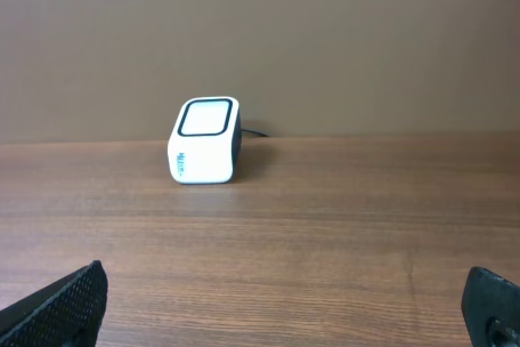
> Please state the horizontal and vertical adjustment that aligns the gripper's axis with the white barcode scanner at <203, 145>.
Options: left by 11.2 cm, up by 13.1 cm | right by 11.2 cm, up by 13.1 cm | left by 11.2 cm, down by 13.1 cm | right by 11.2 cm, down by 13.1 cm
left by 11.2 cm, down by 13.1 cm
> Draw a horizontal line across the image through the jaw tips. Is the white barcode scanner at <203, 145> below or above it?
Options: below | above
above
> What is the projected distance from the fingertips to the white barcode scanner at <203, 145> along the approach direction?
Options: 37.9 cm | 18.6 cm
37.9 cm
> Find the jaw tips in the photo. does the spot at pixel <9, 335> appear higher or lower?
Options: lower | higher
lower
